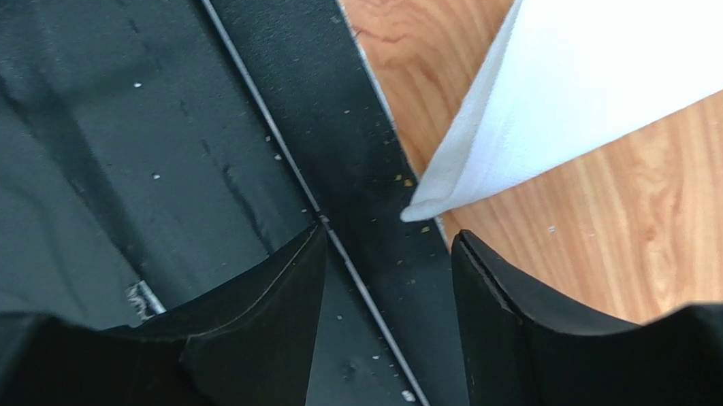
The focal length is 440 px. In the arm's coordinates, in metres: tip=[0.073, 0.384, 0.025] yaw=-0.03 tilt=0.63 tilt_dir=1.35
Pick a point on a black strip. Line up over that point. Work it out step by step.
Black strip: pixel (111, 99)
Spot straight below the gripper: (381, 224)
Offset right in the image ≈ -0.084 m
Offset up in the image ≈ 0.047 m
Image right, in the arm's axes = (cos(yaw), sin(yaw)) = (cos(-0.03), sin(-0.03)) = (1.000, -0.030)
Image up, in the arm's axes = (-sin(yaw), cos(yaw)) = (0.030, 1.000)
Move = offset right * image right + offset up * image up = -0.084 * (1.000, -0.030) + 0.047 * (0.030, 1.000) = (-0.083, 0.050) m
Goal = tip + move = (0.073, 0.384) + (-0.083, 0.050) = (-0.010, 0.434) m
Length of the move = sqrt((-0.083)^2 + 0.050^2) = 0.097 m
Already lined up (within 0.02 m)? 0.097 >= 0.02, so no
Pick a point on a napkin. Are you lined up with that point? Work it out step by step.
Napkin: pixel (653, 39)
Spot straight below the gripper: (381, 224)
Offset right in the image ≈ 0.092 m
Offset up in the image ≈ 0.066 m
Image right, in the arm's axes = (cos(yaw), sin(yaw)) = (cos(-0.03), sin(-0.03)) = (1.000, -0.030)
Image up, in the arm's axes = (-sin(yaw), cos(yaw)) = (0.030, 1.000)
Move = offset right * image right + offset up * image up = 0.092 * (1.000, -0.030) + 0.066 * (0.030, 1.000) = (0.094, 0.063) m
Goal = tip + move = (0.073, 0.384) + (0.094, 0.063) = (0.167, 0.447) m
Length of the move = sqrt(0.094^2 + 0.063^2) = 0.113 m
Lined up (within 0.02 m)? 0.113 >= 0.02, so no
